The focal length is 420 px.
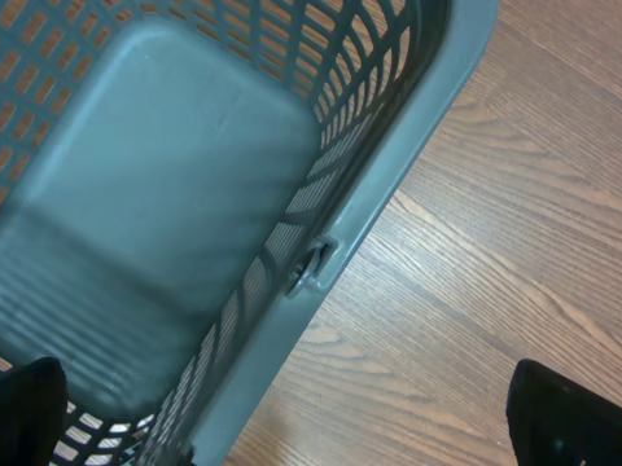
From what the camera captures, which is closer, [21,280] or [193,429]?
[193,429]

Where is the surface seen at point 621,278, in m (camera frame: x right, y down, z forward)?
(0.324, 0.048, 0.460)

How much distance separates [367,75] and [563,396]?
216 millimetres

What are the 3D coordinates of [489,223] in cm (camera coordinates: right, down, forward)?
(18.5, -1.0, 45.2)

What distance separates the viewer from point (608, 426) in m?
0.067

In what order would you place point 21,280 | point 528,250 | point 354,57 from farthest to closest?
point 528,250, point 21,280, point 354,57

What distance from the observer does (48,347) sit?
39.5cm

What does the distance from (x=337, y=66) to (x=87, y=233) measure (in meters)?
0.288

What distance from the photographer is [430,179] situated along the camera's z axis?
44.9 centimetres

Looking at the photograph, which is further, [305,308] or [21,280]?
[21,280]

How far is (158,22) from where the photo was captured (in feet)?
1.307

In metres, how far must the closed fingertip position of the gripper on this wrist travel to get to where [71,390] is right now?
0.046

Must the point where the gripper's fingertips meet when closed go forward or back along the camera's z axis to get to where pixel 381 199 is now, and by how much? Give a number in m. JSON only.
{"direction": "forward", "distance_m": 0.064}

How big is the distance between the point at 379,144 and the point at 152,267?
12.34 inches

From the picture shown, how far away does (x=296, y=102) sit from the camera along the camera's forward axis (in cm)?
41.1

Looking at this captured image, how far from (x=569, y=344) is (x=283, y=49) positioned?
41.1 cm

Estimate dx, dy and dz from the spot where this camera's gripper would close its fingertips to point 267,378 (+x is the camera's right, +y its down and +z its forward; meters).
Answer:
(-0.010, 0.023, 0.068)

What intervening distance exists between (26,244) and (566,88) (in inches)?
22.83

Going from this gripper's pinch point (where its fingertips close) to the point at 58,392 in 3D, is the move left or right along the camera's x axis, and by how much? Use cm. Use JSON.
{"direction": "left", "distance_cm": 4.7}

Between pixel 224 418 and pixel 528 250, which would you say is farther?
pixel 528 250

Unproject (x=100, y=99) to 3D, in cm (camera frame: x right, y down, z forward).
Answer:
(-20.9, -13.3, 40.2)

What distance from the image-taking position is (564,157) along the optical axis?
18.09 inches

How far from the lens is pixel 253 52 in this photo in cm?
37.5

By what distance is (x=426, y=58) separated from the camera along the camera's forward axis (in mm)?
165

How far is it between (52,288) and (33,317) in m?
0.035

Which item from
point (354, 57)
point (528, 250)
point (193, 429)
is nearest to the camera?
point (193, 429)

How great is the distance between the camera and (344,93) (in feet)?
1.014
